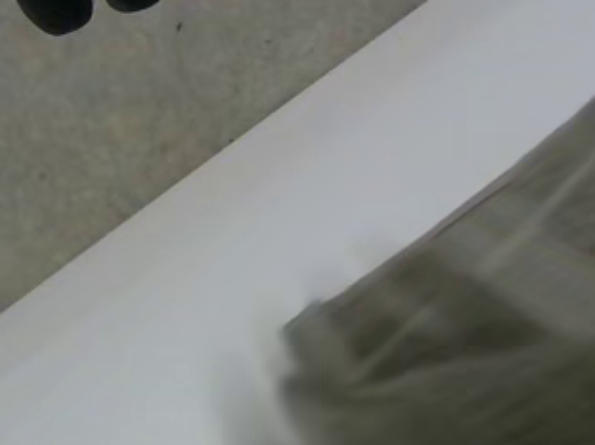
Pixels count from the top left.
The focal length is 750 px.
How much more distant than point (400, 430) is point (352, 230)?
(1) 82 mm
(2) 132 mm
=> 2
Give me the depth of point (249, 125).
(1) 1279 mm
(2) 2611 mm
(3) 626 mm
=> 3
Which one is closer up, point (347, 172) or point (71, 314)?
(1) point (347, 172)
(2) point (71, 314)
=> 1
What distance separates point (400, 430) from point (71, 314)?
(1) 473 mm
(2) 329 mm
=> 2
What's the z-distance of point (94, 41) from the camera?
(1) 582 mm
(2) 277 mm
=> 1
Checking: how far is point (161, 4) from my camera right now?
(1) 1276 mm
(2) 587 mm
=> 2
